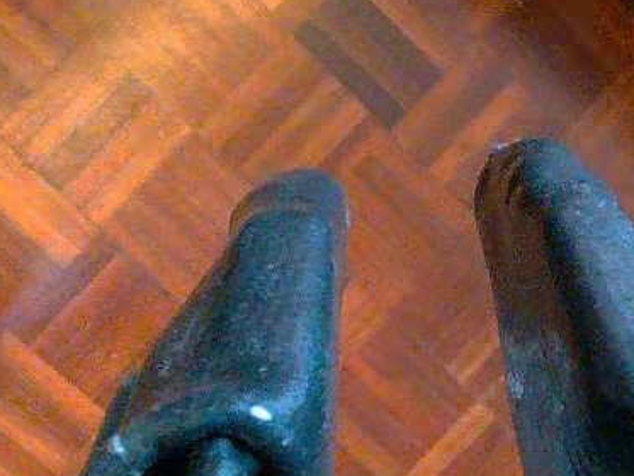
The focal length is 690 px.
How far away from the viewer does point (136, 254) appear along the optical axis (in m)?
0.675

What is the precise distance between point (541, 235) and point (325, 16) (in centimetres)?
63.5

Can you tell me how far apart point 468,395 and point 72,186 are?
44.3 cm

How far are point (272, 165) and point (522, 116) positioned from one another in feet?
0.849

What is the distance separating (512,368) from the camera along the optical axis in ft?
0.249

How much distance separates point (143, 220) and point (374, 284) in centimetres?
23.2

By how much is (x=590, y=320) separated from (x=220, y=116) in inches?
25.00

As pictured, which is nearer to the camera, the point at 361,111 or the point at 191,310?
the point at 191,310

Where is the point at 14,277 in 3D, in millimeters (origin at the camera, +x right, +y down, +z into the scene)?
(-281, 38, 673)

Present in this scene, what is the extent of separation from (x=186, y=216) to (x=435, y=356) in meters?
0.288

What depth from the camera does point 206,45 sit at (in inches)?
26.13

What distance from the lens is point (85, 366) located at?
680 mm

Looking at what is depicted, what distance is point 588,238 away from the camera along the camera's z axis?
6.4 centimetres

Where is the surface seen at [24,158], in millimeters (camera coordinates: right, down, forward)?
(-267, -72, 664)

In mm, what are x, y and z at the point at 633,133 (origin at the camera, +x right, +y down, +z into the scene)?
(333, -111, 687)

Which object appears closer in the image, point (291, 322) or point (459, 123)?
point (291, 322)

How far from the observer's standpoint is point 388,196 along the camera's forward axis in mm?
684

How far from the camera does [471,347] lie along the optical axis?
2.298 feet

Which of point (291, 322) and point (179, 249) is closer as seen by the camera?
point (291, 322)

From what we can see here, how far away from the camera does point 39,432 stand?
0.684 metres

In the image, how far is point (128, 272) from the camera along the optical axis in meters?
0.676
